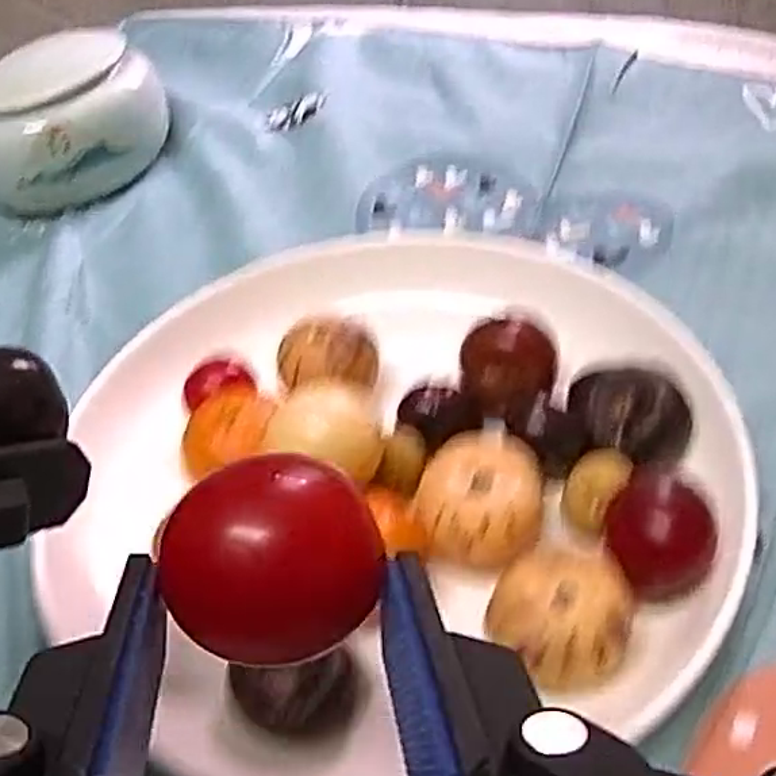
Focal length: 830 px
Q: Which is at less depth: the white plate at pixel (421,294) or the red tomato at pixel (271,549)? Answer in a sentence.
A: That's the red tomato.
